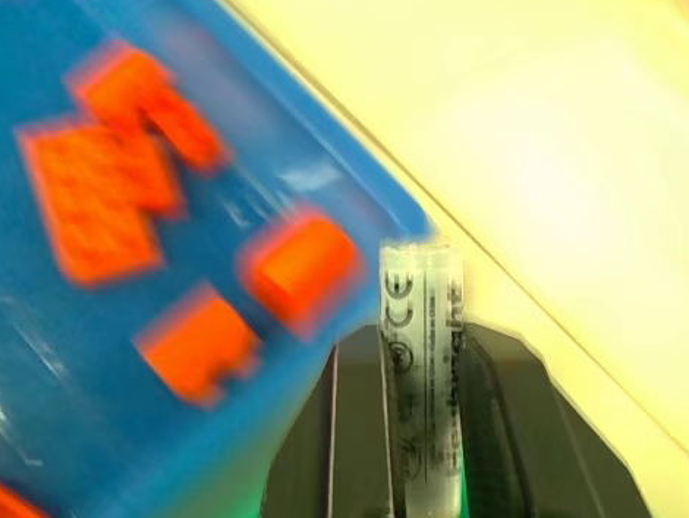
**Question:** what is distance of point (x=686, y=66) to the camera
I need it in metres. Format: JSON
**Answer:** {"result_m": 0.340}

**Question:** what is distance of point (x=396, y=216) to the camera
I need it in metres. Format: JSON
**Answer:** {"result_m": 0.209}

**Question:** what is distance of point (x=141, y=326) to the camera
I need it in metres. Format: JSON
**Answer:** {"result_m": 0.210}

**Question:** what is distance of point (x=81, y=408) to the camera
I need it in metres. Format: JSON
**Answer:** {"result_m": 0.197}

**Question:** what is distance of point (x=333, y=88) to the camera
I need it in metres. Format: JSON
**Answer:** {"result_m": 0.277}

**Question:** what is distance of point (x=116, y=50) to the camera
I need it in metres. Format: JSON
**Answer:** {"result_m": 0.250}

